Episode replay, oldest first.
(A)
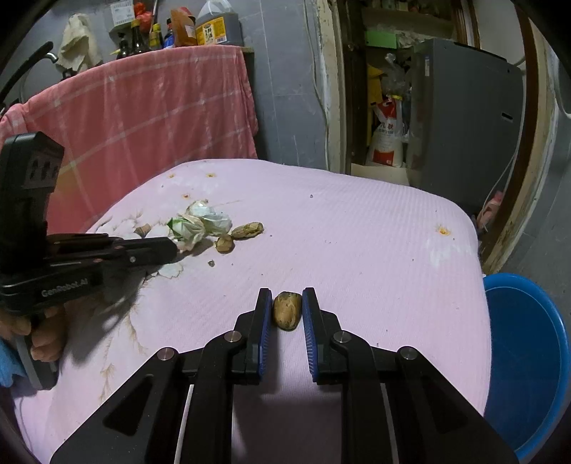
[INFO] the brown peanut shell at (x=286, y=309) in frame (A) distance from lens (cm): 11.1
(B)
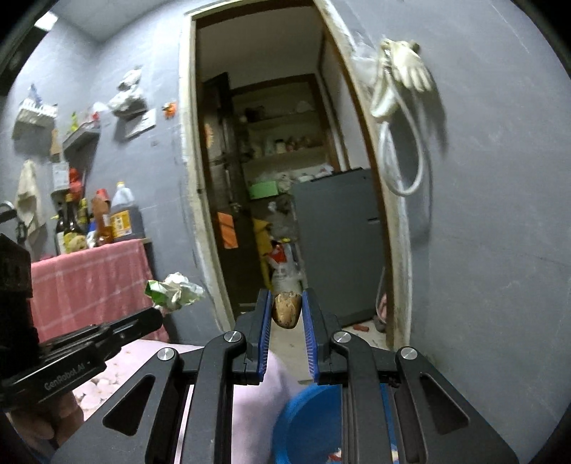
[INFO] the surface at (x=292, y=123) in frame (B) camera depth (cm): 191.9
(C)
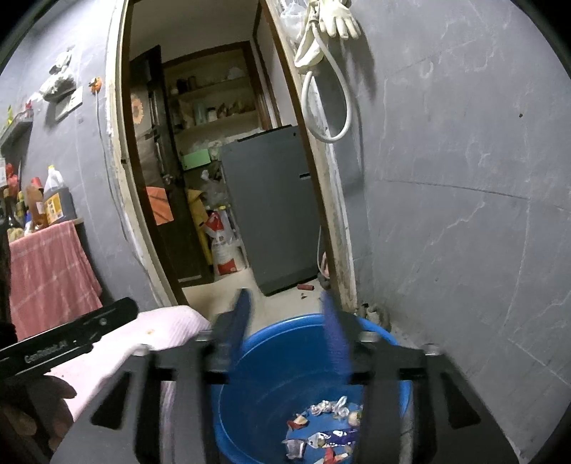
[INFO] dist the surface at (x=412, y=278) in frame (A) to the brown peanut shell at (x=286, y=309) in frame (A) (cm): 8.2
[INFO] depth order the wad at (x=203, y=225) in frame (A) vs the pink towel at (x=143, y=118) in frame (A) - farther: pink towel
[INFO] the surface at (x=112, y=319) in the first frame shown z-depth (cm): 11.1
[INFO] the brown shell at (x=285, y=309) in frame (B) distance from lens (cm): 11.2
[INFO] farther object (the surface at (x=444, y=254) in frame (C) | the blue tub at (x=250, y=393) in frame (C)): surface at (x=444, y=254) in frame (C)
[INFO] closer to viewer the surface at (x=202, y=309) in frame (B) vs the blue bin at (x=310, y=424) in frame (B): blue bin at (x=310, y=424) in frame (B)
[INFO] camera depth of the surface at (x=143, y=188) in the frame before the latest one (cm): 74.4
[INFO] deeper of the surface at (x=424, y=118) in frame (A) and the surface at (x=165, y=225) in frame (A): surface at (x=424, y=118) in frame (A)
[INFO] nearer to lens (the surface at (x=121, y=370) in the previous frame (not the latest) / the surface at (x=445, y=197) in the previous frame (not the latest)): surface at (x=121, y=370) in the previous frame (not the latest)
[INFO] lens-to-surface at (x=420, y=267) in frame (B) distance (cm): 71.3
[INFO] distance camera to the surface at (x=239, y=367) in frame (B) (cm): 6.6
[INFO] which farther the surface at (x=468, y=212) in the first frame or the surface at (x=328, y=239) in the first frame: surface at (x=468, y=212) in the first frame
